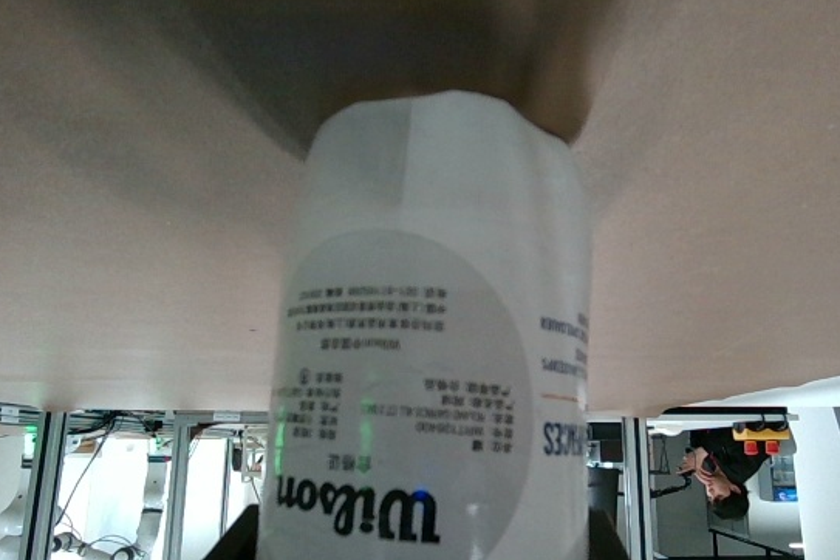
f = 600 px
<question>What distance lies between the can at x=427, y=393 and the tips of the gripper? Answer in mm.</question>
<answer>73 millimeters, roughly.</answer>
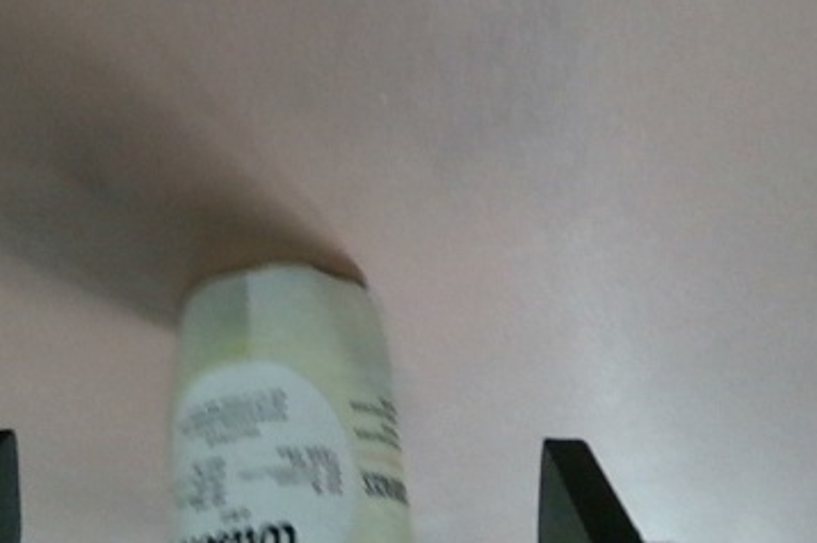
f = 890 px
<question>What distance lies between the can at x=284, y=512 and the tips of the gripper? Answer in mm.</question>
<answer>89 millimeters, roughly.</answer>
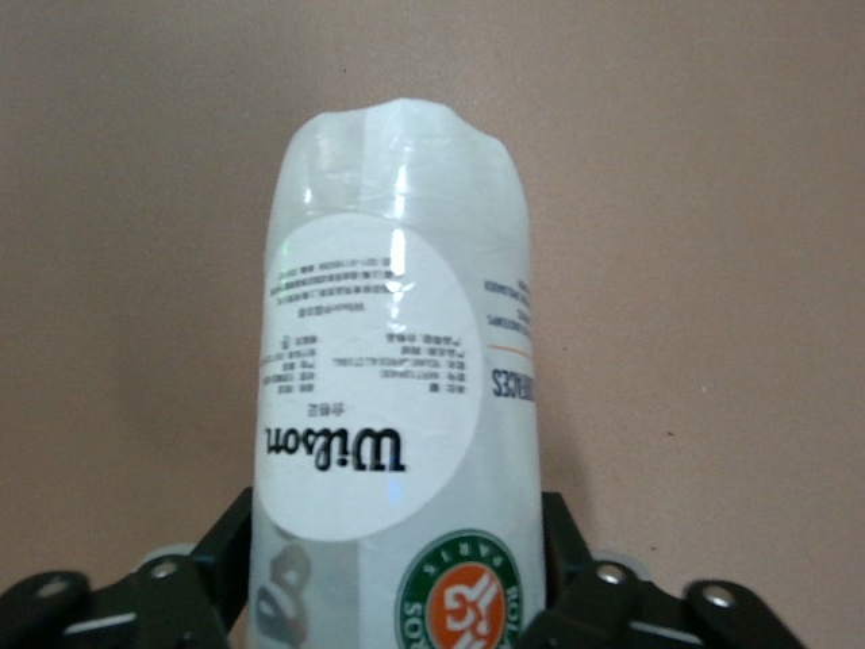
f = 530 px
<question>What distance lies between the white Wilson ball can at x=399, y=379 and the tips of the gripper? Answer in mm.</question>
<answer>81 millimeters, roughly.</answer>
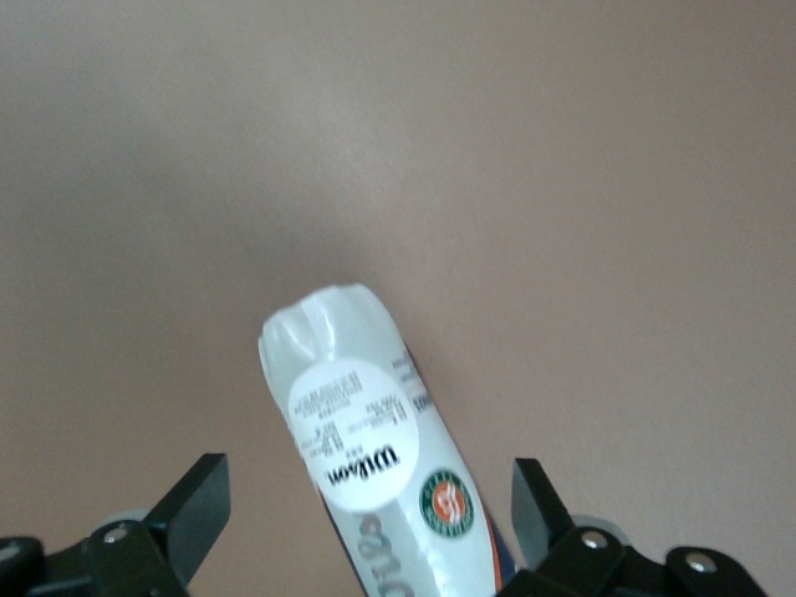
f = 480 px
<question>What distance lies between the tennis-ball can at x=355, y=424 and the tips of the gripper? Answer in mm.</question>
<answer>55 millimeters, roughly.</answer>
